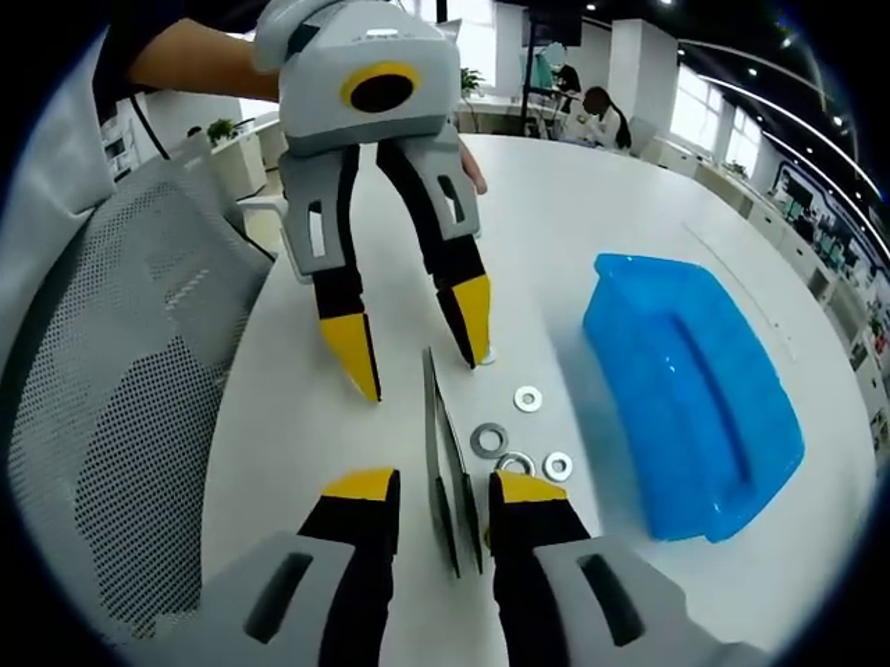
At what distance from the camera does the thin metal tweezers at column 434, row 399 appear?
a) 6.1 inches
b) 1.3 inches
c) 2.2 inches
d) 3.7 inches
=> a)
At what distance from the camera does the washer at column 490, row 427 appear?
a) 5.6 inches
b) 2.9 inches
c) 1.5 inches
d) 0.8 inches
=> a)
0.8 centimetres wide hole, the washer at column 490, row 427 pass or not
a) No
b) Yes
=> a)
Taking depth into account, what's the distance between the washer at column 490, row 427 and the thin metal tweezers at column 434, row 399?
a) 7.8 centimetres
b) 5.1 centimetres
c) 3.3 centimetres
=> c)
